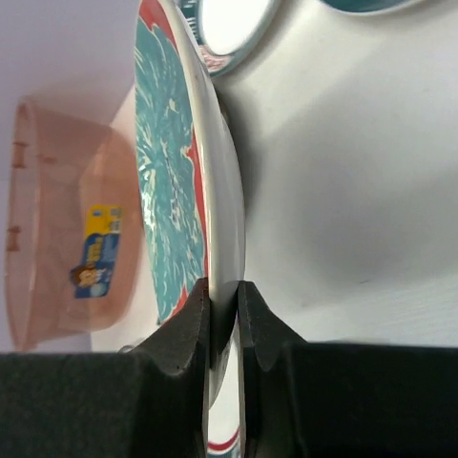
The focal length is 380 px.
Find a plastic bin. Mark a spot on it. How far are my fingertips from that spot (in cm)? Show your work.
Where the fingertips would meet: at (221, 290), depth ≈ 14.9 cm
Plastic bin: at (60, 229), depth ≈ 48.6 cm
Forward = object depth - fingertip depth = 48.6 - 14.9 = 33.7 cm
Right of the fingertips ≈ -21.4 cm
Down from the fingertips ≈ -2.6 cm
Straight-line distance = sqrt(forward^2 + right^2 + down^2) = sqrt(33.7^2 + (-21.4)^2 + (-2.6)^2) = 40.0 cm
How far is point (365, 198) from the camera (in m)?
0.26
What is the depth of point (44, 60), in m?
0.56
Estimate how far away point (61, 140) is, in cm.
51.6
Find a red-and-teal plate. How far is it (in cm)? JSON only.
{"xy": [167, 161], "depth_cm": 24.0}
